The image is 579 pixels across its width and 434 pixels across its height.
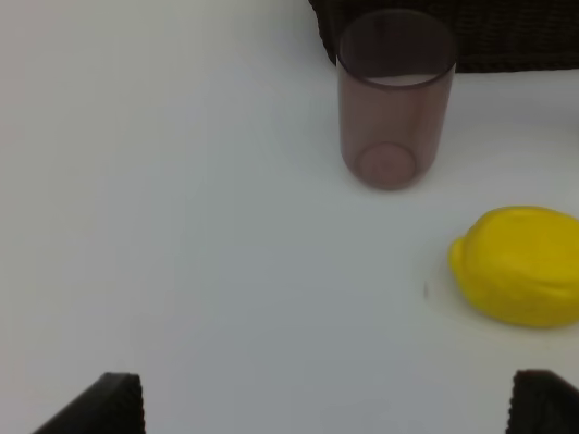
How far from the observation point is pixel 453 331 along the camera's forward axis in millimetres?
387

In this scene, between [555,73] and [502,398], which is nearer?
[502,398]

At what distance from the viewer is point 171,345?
1.274 ft

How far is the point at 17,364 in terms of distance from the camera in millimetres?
385

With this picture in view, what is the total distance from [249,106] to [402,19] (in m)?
0.144

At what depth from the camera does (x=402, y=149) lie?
412 millimetres

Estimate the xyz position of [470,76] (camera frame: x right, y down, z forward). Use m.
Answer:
(0.140, -0.108, 0.509)

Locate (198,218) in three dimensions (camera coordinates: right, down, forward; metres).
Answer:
(-0.060, 0.001, 0.441)

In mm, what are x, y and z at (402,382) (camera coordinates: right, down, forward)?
(64, 94, 370)

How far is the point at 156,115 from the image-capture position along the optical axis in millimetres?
496

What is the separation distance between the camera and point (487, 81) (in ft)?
1.661

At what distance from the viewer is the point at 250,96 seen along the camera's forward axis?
1.655ft

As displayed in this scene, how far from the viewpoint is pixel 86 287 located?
413 mm

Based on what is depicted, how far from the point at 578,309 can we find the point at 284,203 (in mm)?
193

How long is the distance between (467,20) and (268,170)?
0.560 feet

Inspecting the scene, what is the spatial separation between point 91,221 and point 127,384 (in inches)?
13.58

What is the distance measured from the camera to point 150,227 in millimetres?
437

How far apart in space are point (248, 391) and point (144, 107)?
238 millimetres

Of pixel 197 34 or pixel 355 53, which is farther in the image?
pixel 197 34

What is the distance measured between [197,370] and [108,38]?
300 mm
